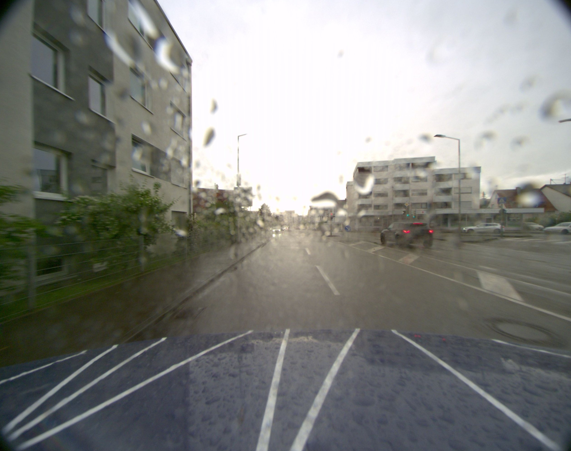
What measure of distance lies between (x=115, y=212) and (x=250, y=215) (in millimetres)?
28497

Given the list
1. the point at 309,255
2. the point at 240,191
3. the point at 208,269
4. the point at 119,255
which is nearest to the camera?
the point at 119,255

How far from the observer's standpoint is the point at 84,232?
5276 mm

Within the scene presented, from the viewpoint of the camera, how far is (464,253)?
10894 mm

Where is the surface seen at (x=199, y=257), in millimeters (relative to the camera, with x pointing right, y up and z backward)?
(-4006, -1504, -9741)

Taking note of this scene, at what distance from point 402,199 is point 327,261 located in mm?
41375

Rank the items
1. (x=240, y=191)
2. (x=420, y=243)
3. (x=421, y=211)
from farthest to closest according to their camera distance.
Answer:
(x=421, y=211) > (x=240, y=191) > (x=420, y=243)

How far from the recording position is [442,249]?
12.4 m

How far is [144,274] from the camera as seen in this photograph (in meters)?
6.60

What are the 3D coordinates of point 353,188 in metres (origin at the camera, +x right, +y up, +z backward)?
(17.65, 9.40, -52.78)

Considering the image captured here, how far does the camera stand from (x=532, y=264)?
7.71m

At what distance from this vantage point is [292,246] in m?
15.3

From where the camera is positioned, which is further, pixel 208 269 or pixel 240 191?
pixel 240 191

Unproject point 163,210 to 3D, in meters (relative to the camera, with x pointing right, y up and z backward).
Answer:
(-3.98, 0.50, -6.81)

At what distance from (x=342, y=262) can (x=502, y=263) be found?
6.20 meters

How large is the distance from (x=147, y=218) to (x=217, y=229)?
746 centimetres

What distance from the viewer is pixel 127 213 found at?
5.49 meters

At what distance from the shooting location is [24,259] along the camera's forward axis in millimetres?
3788

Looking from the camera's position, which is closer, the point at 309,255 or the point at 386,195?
the point at 309,255

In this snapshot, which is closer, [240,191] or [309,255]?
[309,255]

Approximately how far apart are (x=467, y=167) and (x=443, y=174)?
369 cm

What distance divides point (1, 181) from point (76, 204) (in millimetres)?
1197

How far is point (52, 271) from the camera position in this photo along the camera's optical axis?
7311mm
